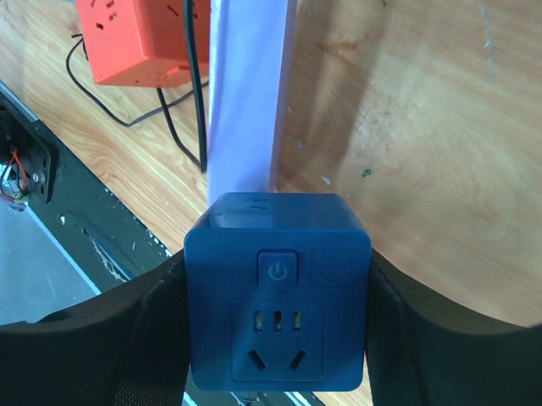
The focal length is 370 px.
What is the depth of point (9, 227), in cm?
49.8
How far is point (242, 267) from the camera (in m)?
0.113
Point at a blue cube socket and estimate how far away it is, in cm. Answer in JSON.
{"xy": [277, 245], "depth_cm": 11.2}
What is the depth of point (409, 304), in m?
0.081
